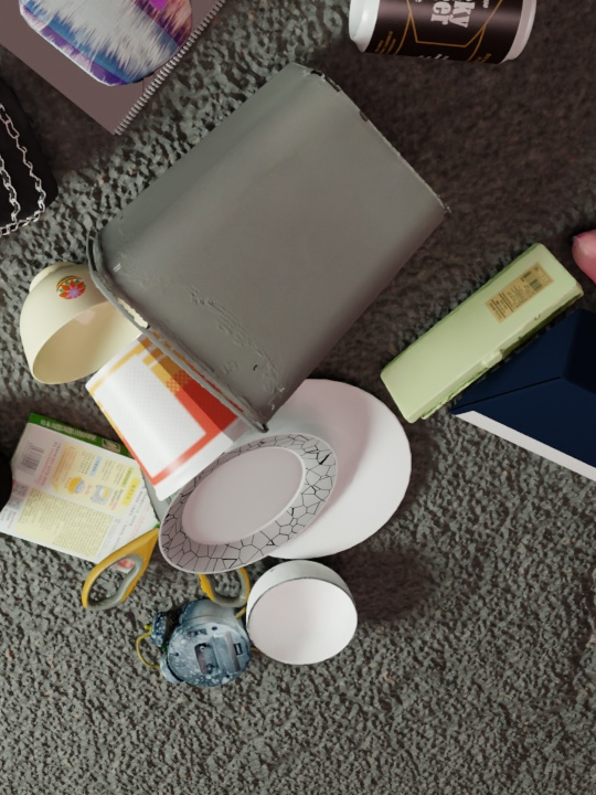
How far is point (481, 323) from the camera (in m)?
0.884
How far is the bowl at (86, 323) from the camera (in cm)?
89.0
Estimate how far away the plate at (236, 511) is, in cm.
96.5
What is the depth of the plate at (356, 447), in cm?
100.5
